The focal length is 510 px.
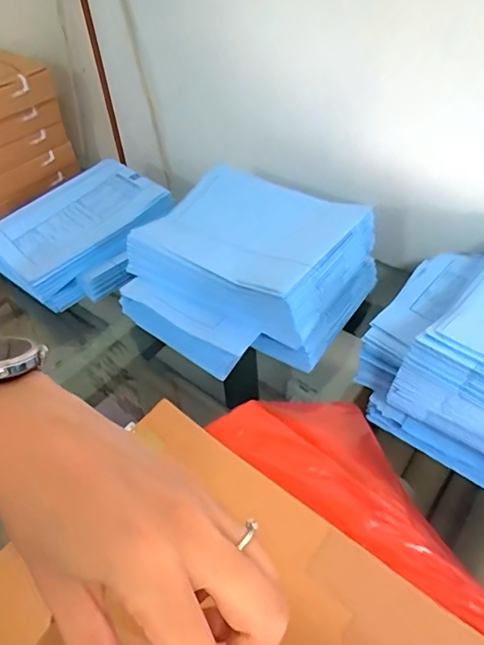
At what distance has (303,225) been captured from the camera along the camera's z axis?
0.673m

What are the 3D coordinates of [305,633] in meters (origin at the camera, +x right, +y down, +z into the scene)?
(0.050, 0.245, 0.398)

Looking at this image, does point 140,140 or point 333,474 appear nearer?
point 333,474

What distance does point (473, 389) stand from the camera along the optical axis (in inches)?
18.98

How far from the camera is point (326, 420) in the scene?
1.846 feet

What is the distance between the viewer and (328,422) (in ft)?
1.843

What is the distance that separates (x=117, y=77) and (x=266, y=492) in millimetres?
890

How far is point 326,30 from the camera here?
2.995 ft

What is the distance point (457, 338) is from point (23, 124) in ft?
2.951

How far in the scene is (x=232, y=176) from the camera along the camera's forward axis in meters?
0.777

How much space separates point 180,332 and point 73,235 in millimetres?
376

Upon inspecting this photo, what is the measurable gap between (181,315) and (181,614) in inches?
20.83

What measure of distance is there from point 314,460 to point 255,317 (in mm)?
219

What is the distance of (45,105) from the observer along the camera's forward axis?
38.94 inches

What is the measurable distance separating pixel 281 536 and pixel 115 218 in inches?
26.17

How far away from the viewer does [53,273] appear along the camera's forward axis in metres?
0.865

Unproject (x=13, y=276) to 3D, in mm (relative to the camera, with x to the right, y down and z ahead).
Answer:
(-409, -82, 905)

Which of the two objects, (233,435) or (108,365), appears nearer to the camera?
(233,435)

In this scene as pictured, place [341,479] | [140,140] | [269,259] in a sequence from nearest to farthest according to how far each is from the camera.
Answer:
[341,479] → [269,259] → [140,140]

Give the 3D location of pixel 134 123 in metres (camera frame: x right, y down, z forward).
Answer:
(-0.228, -0.422, 1.072)

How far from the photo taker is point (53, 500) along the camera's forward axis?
0.181 meters

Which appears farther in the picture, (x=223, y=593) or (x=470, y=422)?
(x=470, y=422)

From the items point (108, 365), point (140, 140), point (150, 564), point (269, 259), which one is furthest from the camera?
point (140, 140)
